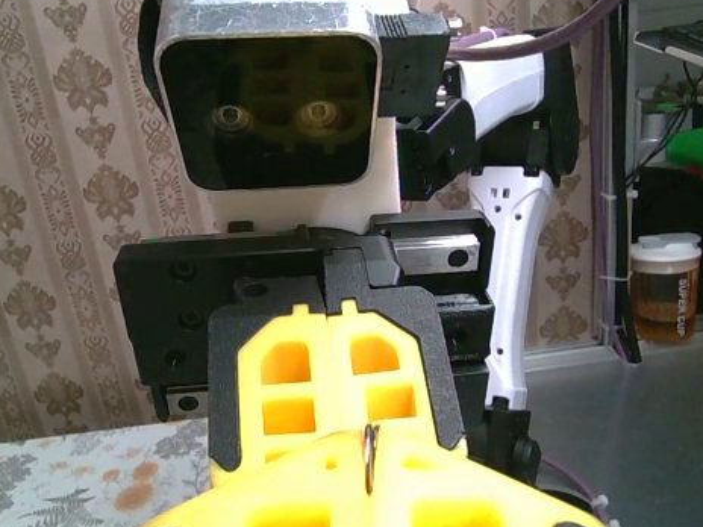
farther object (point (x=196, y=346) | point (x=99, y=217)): point (x=99, y=217)
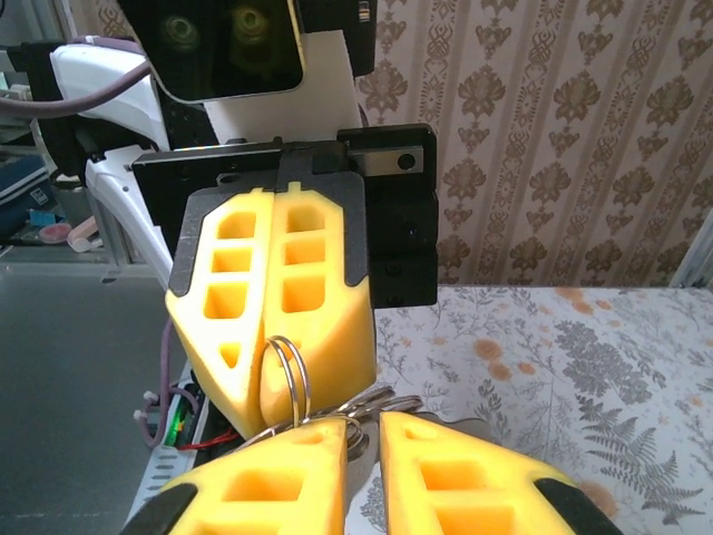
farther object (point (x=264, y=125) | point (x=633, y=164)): point (x=633, y=164)
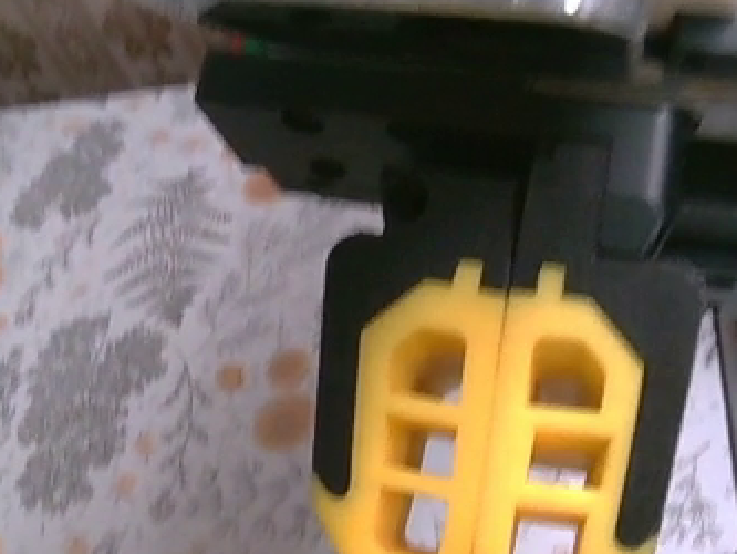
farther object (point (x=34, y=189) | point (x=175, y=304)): point (x=34, y=189)
